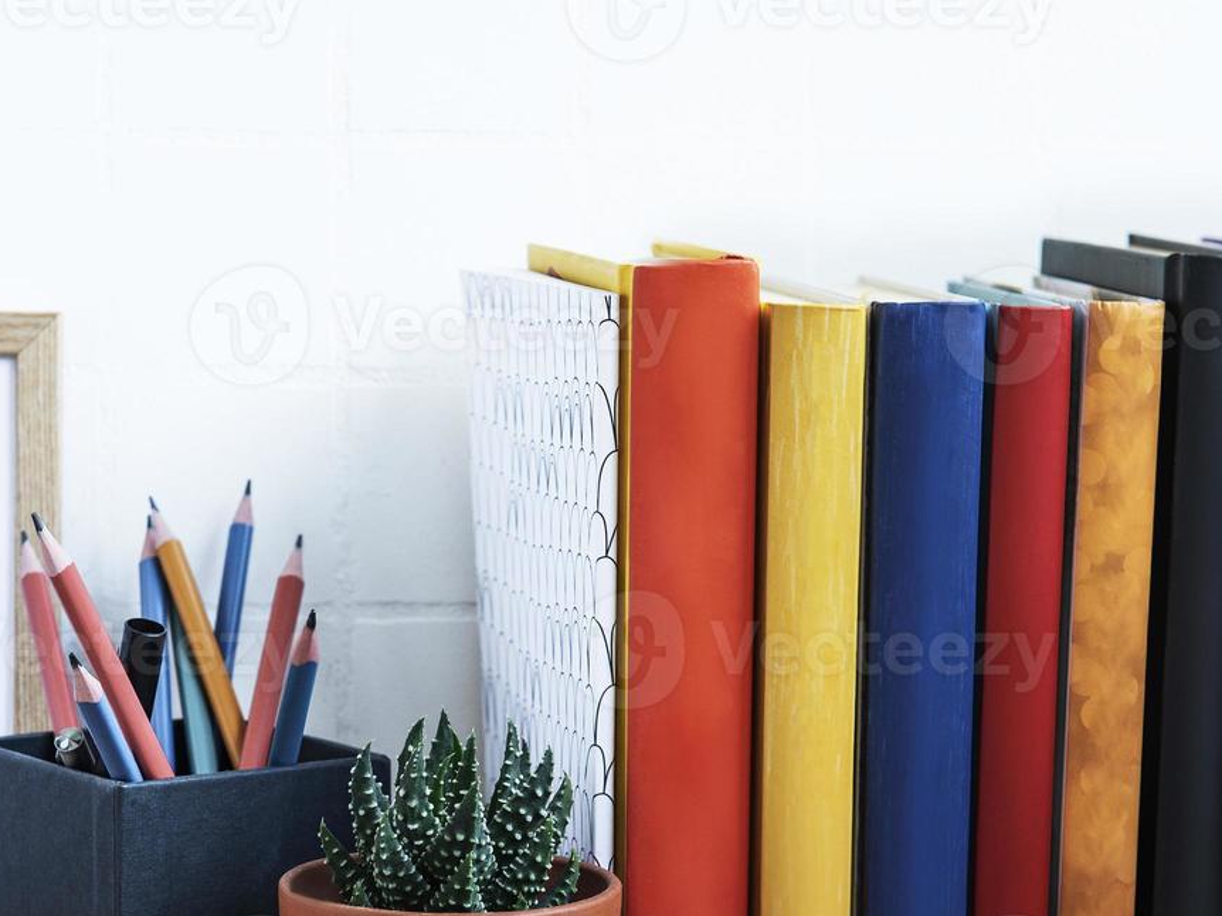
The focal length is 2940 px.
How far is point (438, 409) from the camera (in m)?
0.938
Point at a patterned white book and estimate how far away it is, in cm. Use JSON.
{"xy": [555, 557], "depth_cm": 81.5}
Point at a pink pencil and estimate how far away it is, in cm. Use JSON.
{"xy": [101, 654], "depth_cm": 82.3}
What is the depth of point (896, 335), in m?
0.777
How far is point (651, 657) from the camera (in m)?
0.782
